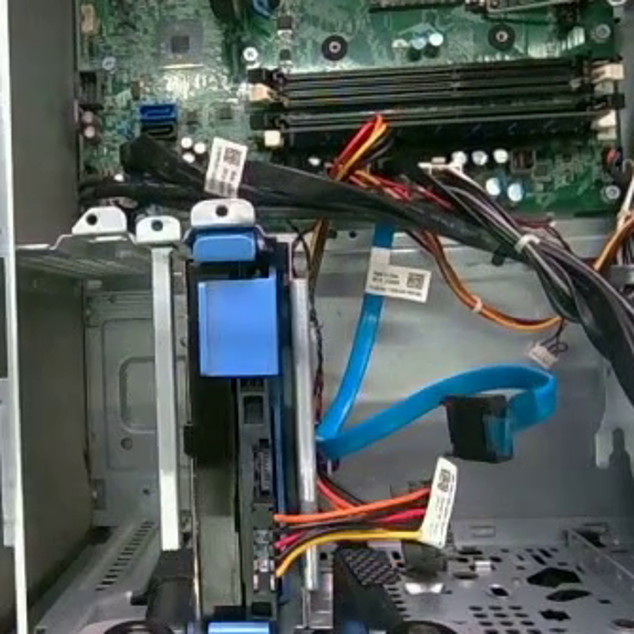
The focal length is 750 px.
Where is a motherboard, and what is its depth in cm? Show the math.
Position in the image: (413, 4)
Endpoints: (78, 23), (616, 23)
Size in pixels = 616 - 78 = 538 px
Physical size ≈ 24.3 cm
Distance = focal length · physical size / size in pixels = 750 · 24.3 / 538 = 33.9 cm
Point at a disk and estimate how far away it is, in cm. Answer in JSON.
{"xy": [252, 443], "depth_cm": 20.6}
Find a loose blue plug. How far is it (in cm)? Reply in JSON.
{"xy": [477, 430], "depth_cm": 16.0}
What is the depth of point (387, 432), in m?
0.249
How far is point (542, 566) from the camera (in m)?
0.311
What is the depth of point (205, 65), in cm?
34.7
